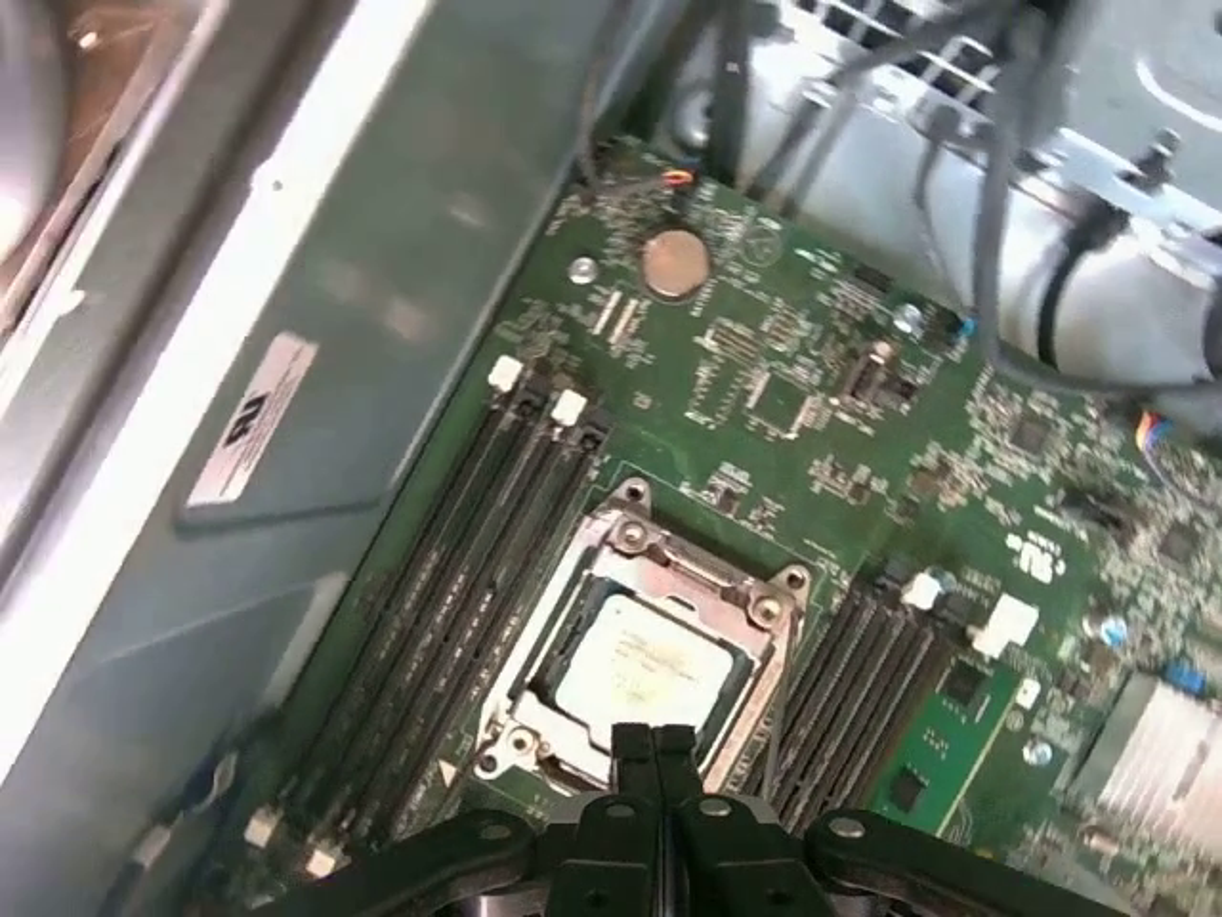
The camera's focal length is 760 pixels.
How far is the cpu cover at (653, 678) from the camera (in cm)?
23.2
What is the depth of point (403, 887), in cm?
9.3
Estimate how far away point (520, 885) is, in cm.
10.3
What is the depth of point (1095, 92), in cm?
15.2
